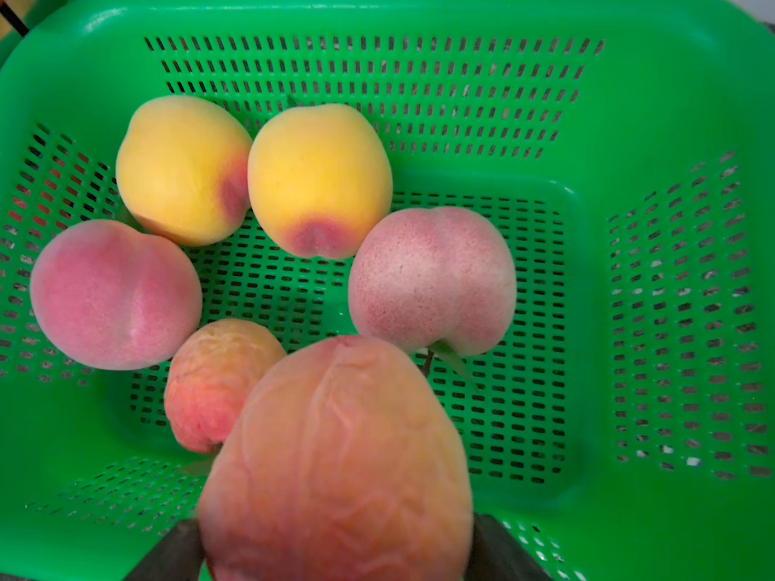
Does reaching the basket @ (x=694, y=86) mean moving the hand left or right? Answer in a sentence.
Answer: Measured against the claw, the basket lies right.
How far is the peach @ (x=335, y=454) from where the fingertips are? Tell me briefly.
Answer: Straight-line range from the fingertips to the peach: 0.031 m.
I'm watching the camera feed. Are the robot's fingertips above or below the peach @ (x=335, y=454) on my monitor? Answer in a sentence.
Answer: In the picture, the robot's fingertips are below the peach @ (x=335, y=454).
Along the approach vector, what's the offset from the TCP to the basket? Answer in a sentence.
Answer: Only counting the approach direction, the basket is forward of the fingertip plane by 0.135 m.
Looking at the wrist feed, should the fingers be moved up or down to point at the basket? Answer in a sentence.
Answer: The gripper, to aim squarely at the basket, must move in the image up.
